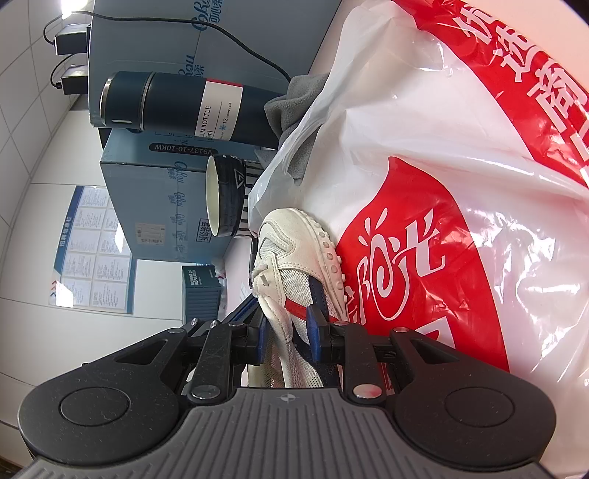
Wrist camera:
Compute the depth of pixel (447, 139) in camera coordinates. 10.2 cm
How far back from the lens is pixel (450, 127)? 10.5 cm
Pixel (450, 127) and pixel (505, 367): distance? 11.0 cm
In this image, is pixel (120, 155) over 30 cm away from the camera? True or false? True
